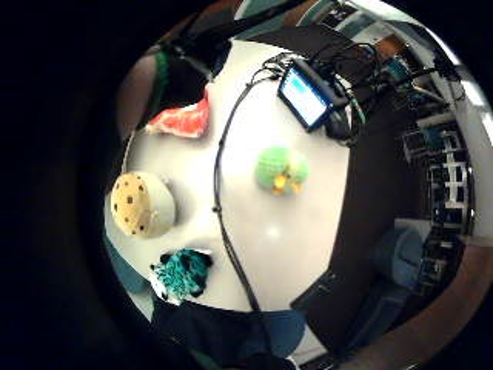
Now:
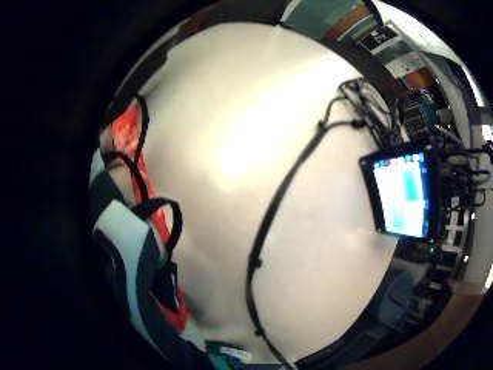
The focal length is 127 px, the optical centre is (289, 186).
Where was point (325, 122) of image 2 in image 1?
[251, 83]
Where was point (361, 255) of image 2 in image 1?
[293, 144]
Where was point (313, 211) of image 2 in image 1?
[245, 118]
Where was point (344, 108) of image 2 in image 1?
[265, 73]
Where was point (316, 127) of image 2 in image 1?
[245, 87]
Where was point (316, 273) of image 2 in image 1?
[253, 151]
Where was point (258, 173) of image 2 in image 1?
[216, 108]
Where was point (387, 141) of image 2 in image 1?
hidden
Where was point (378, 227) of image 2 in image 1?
[305, 126]
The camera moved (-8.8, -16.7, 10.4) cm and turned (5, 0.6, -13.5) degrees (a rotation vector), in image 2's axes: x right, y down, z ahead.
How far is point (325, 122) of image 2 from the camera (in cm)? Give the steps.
Match in image 1: (251, 83)
Lens distortion: too large to triangulate
Depth by eye ≈ 14.7 cm
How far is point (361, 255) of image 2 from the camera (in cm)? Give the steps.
Match in image 1: (293, 144)
Lens distortion: too large to triangulate
Depth by eye ≈ 15.4 cm
